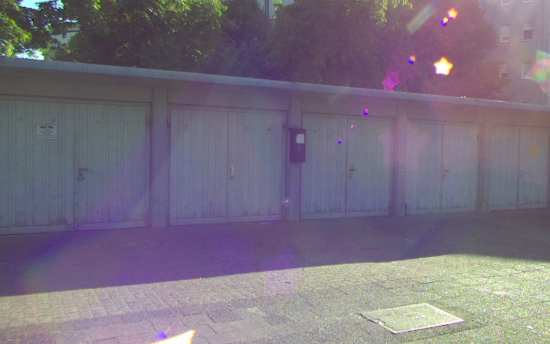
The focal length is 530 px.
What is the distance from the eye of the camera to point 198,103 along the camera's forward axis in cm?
1046

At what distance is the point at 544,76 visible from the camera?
36.7 m

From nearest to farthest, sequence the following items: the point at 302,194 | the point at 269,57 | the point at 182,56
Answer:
the point at 302,194 < the point at 182,56 < the point at 269,57

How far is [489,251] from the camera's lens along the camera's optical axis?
26.3 feet

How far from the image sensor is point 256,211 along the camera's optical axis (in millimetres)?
11066

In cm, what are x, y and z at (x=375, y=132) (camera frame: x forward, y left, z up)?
(1225, -235, 88)

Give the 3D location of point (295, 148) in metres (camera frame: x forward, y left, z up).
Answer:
(10.92, -0.44, 0.48)

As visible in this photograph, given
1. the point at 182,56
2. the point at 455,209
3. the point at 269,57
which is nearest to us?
the point at 455,209

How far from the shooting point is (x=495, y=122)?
45.6 feet

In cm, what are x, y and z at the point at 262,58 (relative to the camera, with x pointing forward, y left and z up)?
(2233, 49, 461)

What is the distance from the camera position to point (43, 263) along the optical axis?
712cm

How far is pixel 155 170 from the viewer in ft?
32.9

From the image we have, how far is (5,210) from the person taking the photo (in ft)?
30.2

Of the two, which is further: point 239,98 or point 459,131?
point 459,131

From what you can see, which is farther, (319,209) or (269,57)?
(269,57)

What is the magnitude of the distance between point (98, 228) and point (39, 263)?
8.29ft

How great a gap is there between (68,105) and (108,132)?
31.4 inches

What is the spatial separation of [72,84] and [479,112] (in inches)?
381

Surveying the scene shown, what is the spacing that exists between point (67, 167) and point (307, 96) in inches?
193

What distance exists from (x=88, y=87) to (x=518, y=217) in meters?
9.70

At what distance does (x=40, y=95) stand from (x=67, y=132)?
726 mm

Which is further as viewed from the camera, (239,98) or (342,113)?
(342,113)

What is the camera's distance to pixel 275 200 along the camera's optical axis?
36.9ft
